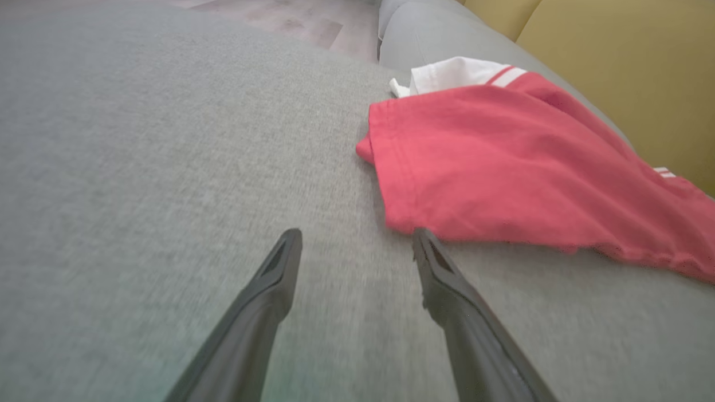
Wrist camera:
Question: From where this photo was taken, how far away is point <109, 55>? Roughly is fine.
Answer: 19 cm

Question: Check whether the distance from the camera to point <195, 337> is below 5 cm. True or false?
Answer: false

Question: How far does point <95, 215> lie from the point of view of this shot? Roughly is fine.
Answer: 11 cm

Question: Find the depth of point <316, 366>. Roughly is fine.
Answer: 9 cm

